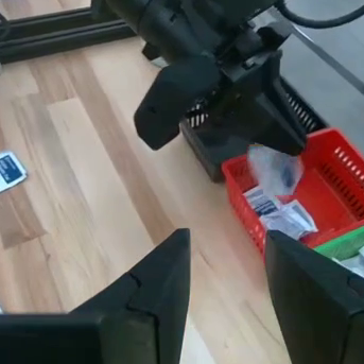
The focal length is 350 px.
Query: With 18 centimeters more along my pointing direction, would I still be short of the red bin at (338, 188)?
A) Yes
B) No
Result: A)
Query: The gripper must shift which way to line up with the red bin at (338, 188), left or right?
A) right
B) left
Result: A)
